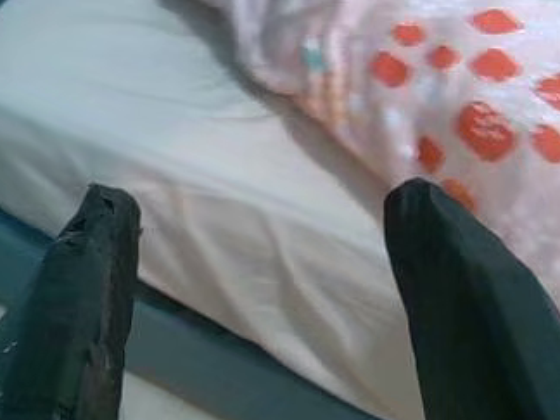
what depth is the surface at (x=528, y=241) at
Approx. 484 mm.
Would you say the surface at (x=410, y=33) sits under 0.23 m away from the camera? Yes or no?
No.
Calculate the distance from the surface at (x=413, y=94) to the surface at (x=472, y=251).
Approx. 481 mm.
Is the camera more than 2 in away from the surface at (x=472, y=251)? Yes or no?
Yes.
